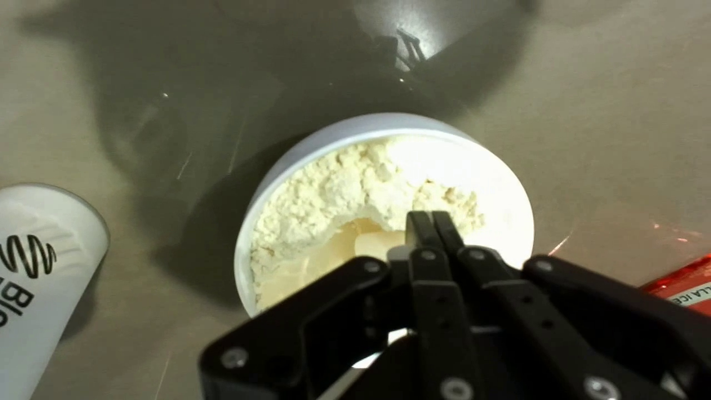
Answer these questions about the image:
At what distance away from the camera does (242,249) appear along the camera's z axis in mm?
206

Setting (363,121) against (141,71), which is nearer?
(363,121)

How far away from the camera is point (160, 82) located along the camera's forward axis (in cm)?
22.2

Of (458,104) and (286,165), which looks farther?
(458,104)

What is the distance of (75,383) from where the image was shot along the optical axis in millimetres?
329

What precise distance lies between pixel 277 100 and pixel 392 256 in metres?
0.14

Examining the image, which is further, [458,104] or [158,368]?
[158,368]

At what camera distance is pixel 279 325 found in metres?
0.10

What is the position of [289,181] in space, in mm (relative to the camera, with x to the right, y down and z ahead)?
(-35, -10, 206)

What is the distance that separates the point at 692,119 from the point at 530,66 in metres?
0.14

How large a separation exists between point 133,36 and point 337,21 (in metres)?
0.10

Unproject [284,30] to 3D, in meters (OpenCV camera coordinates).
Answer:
(-0.039, -0.091, 0.218)

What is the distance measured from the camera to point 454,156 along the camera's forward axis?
19.7 cm

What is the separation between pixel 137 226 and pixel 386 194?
0.17 metres

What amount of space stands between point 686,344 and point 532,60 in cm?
19.6

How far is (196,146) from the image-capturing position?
24.3 cm

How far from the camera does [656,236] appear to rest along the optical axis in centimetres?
33.9

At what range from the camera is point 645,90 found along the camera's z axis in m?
0.27

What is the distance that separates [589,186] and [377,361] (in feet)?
0.90

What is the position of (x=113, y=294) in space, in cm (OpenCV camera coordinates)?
(-17.4, 6.7, 29.0)

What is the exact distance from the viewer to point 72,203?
24.2 cm

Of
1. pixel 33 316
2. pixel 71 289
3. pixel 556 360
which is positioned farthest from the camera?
pixel 71 289

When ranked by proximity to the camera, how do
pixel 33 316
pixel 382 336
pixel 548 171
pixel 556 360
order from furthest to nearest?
pixel 548 171 → pixel 33 316 → pixel 382 336 → pixel 556 360
